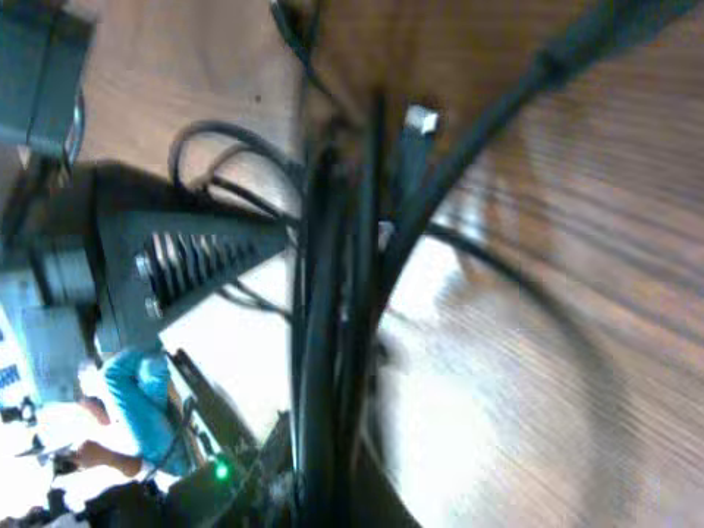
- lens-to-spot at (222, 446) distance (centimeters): 47.8
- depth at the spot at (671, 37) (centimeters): 9.3
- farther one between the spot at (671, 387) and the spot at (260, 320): spot at (260, 320)
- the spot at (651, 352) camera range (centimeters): 11.8
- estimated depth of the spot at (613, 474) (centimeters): 13.9
